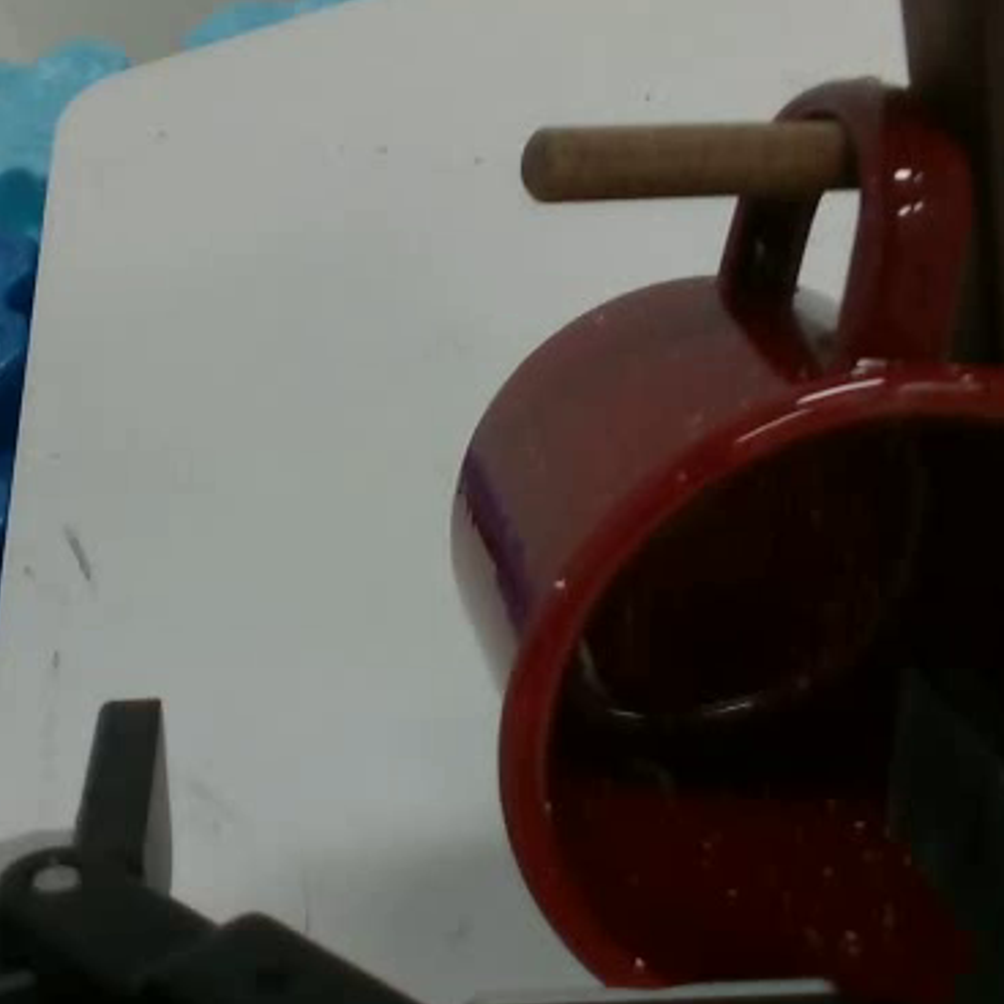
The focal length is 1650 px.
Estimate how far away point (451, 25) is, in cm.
71.9
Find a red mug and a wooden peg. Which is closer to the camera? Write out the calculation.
Red mug: at (748, 650), depth ~ 29.4 cm
Wooden peg: at (667, 156), depth ~ 21.6 cm
Compare the depths: 21.6 < 29.4
Closer to the camera: wooden peg
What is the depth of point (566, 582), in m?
0.21
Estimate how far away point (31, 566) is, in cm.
61.9
